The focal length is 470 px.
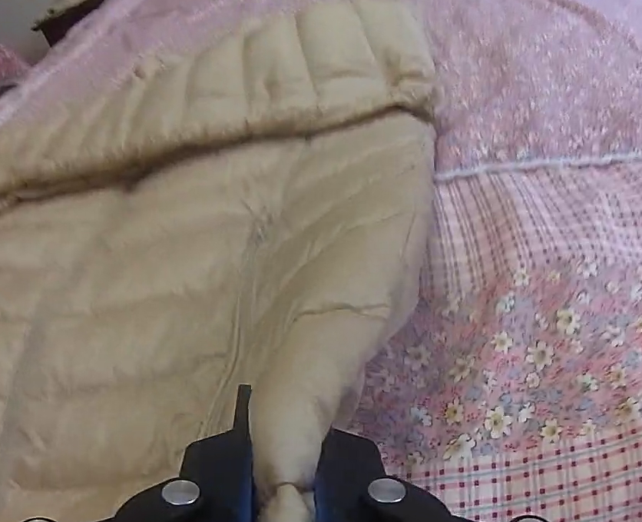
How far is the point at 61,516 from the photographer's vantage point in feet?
0.486

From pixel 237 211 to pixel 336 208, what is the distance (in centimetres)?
6.2

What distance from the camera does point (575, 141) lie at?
0.267 m

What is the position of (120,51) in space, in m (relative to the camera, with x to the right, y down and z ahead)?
(-0.358, -0.390, 0.757)

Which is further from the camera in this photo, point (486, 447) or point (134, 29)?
point (134, 29)

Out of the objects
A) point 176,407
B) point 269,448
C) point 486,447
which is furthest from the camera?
point 176,407

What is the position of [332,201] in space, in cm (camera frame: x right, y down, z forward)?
(0.6, -2.9, 23.0)

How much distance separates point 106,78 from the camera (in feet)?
2.084

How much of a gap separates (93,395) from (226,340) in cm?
6.6

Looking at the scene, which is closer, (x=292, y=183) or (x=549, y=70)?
(x=292, y=183)

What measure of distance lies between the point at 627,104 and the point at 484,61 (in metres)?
0.130

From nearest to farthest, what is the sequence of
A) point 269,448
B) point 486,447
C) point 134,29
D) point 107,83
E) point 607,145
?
point 269,448 → point 486,447 → point 607,145 → point 107,83 → point 134,29

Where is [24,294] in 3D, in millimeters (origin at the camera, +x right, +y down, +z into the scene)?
(-179, 18, 249)

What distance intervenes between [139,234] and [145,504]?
218mm

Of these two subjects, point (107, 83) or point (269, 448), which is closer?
point (269, 448)

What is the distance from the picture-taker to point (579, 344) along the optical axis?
0.169 metres

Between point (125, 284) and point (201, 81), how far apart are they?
0.184 meters

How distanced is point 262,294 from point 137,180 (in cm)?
17.3

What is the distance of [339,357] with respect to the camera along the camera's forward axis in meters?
0.124

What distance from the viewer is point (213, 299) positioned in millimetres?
214

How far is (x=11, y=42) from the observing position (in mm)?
1932

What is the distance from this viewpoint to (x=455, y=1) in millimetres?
522

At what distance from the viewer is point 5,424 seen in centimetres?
18.5
